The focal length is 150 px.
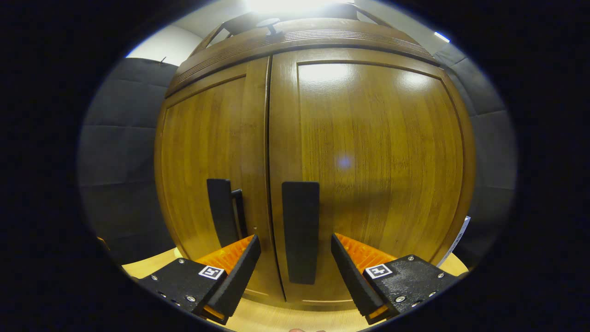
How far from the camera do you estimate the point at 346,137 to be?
12.7 centimetres

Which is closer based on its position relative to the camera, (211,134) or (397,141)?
(397,141)

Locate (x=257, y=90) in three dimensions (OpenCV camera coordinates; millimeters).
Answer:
(-42, -100, 137)

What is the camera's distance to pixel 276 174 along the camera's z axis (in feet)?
0.46

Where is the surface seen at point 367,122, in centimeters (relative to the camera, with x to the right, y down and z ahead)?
(6.8, -5.1, 12.2)

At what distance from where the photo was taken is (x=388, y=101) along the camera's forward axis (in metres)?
0.12

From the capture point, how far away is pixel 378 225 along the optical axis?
0.13 metres

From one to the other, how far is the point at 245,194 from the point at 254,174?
28mm

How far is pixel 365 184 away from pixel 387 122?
73 millimetres

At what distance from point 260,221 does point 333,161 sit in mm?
105

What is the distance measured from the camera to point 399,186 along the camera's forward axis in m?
0.12

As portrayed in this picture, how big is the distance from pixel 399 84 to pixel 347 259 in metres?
0.21

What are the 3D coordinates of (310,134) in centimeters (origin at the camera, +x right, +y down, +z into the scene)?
(1.4, -3.7, 13.3)

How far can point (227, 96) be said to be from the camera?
5.66 inches

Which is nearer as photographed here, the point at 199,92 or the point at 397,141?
the point at 397,141

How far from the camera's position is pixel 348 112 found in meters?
0.12

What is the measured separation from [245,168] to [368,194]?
0.13 m

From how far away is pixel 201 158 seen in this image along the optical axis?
0.16 m

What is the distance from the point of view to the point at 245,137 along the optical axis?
0.14 meters

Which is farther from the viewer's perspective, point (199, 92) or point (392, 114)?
point (199, 92)

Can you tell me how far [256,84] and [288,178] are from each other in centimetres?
12.4
